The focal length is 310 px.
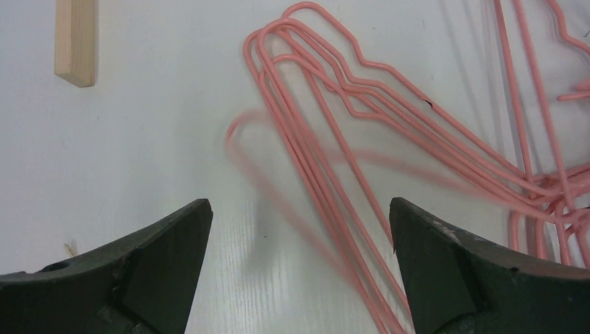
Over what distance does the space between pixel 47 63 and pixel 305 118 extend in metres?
0.211

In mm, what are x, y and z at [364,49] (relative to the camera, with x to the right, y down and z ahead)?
(53, -90, 236)

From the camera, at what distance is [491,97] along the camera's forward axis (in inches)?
8.81

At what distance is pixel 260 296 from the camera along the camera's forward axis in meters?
0.211

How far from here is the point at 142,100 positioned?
0.789 feet

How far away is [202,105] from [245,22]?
7.5 cm

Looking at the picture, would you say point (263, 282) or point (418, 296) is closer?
point (418, 296)

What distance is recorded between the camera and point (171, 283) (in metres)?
0.104

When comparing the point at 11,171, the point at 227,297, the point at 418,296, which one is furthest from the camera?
the point at 11,171

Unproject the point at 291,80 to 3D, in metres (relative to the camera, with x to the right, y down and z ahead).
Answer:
(-0.003, -0.065, 0.235)

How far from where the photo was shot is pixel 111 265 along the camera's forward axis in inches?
2.92

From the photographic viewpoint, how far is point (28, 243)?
8.95 inches

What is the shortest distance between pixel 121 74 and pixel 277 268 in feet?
0.624

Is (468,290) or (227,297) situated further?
(227,297)

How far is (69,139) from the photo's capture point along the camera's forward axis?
9.41 inches

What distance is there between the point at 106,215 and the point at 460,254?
23.1 centimetres

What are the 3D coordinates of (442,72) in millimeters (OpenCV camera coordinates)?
(110, -71, 229)

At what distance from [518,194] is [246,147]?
0.635ft

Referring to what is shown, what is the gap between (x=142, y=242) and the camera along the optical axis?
92mm

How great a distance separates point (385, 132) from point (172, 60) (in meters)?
0.172

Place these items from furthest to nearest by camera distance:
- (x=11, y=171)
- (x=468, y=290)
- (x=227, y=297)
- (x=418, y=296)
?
(x=11, y=171), (x=227, y=297), (x=418, y=296), (x=468, y=290)

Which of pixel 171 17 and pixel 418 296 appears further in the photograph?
pixel 171 17

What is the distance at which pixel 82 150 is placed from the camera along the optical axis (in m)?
0.237
